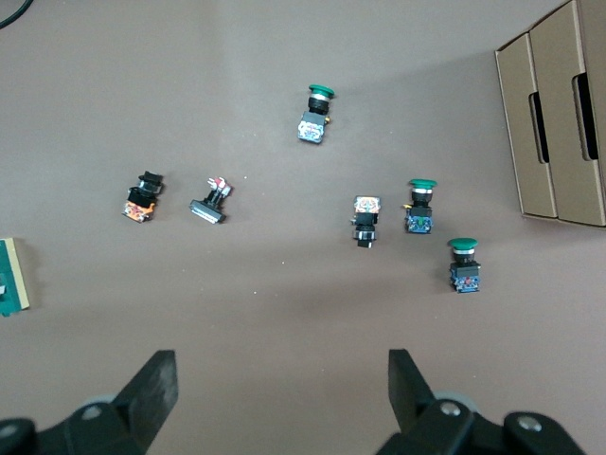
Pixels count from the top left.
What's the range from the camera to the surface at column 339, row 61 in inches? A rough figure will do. The camera is 21 inches from the surface at column 339, row 61.
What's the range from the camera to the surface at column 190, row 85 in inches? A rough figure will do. The camera is 22 inches from the surface at column 190, row 85.
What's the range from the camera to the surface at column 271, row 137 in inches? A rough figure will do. The camera is 22 inches from the surface at column 271, row 137.
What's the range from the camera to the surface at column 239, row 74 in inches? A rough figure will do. The camera is 21 inches from the surface at column 239, row 74.
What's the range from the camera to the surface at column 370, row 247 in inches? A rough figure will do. The camera is 22 inches from the surface at column 370, row 247.
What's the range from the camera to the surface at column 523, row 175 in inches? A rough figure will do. The camera is 21 inches from the surface at column 523, row 175.
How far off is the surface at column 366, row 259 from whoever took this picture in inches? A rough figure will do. Around 22 inches.
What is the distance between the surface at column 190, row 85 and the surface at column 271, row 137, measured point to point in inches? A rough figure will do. Looks like 6 inches.
